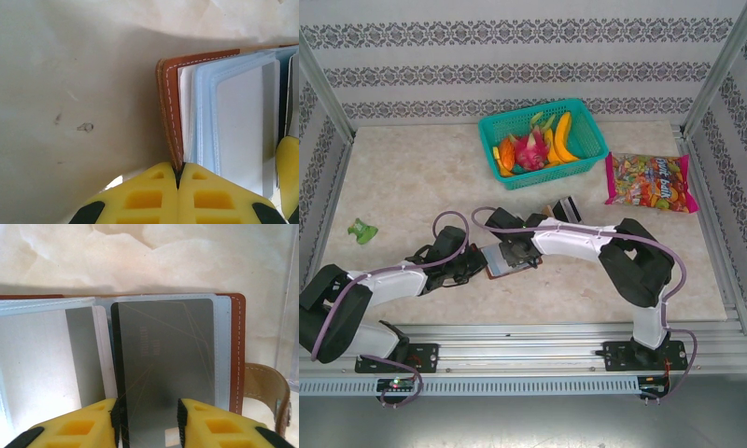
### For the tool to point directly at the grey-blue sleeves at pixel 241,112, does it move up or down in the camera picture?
up

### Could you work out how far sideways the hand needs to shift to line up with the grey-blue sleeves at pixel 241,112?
right: 31 mm

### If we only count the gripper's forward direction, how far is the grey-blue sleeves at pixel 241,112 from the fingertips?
30 mm

